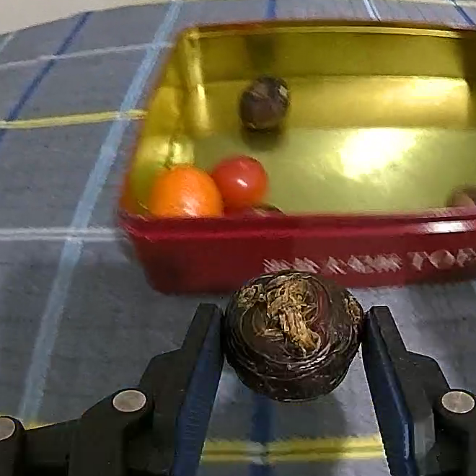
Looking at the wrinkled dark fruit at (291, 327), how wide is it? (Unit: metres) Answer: Around 0.034 metres, I'd say.
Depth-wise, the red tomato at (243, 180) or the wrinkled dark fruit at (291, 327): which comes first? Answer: The closer one is the wrinkled dark fruit.
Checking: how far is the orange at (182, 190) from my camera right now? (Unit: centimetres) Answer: Its depth is about 18.8 centimetres.
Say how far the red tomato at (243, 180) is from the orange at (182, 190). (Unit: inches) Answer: 1.3 inches
